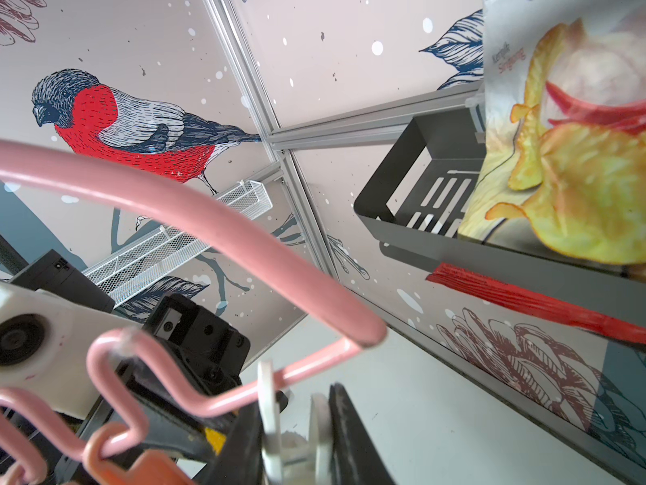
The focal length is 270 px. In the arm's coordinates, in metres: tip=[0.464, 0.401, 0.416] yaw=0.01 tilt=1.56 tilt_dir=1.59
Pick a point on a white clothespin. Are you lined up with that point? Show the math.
White clothespin: pixel (271, 403)
Going straight down, the gripper lands at: (296, 395)
Offset right in the picture ≈ 0.000 m
Offset up in the picture ≈ -0.015 m
Picture right, in the arm's axes = (cos(yaw), sin(yaw)) = (cos(0.01), sin(0.01)) = (1.000, 0.010)
Picture up, in the arm's axes = (-sin(yaw), cos(yaw)) = (-0.010, 1.000)
Move = offset right × picture right + offset up × picture up = 0.000 × (1.000, 0.010) + (-0.015) × (-0.010, 1.000) = (0.000, -0.015) m
Target = tip + move = (0.464, 0.401) + (0.000, -0.015) = (0.464, 0.386) m
Length of the move = √(0.000² + (-0.015)²) = 0.015 m
Lined up (within 0.02 m)? 0.015 < 0.02, so yes
